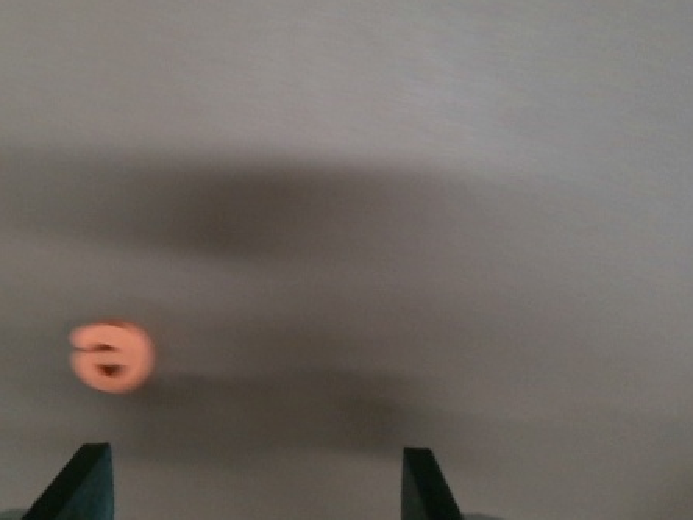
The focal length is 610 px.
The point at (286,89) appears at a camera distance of 7.9 inches.
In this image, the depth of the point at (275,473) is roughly 8.9 inches.
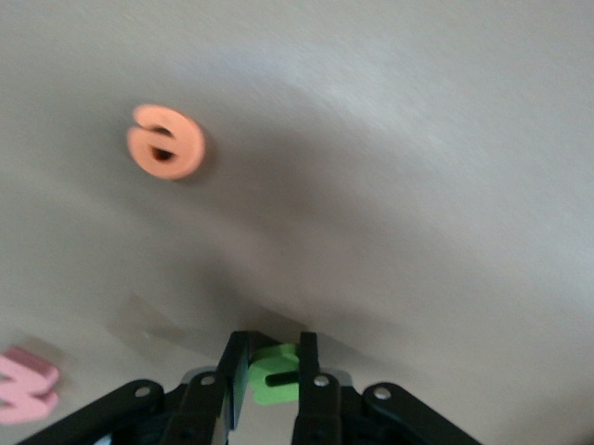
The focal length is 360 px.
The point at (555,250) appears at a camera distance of 5.8 inches.
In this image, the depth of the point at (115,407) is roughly 4.1 inches.
